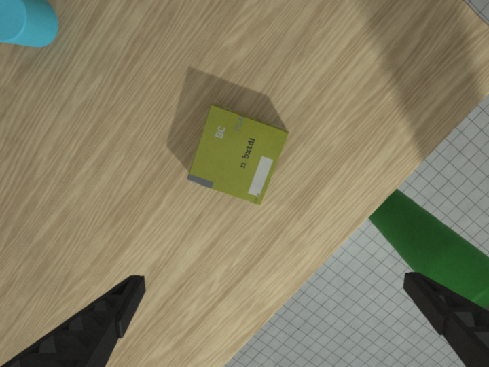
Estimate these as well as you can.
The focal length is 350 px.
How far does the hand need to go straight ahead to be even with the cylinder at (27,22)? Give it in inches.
7.7 inches

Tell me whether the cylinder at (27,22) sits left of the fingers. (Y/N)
Y

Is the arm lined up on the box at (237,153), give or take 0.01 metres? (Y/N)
N

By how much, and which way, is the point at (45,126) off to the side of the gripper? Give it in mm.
225 millimetres left

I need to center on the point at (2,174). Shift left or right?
left

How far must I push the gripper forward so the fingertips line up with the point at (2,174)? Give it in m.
0.248 metres

